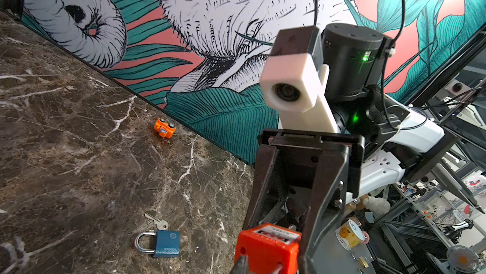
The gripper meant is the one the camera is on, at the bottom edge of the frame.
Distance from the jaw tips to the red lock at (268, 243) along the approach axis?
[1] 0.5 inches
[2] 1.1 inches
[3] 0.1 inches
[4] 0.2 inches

[2]

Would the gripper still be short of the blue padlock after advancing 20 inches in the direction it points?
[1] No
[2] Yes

[1]

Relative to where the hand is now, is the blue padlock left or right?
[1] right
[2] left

[2]

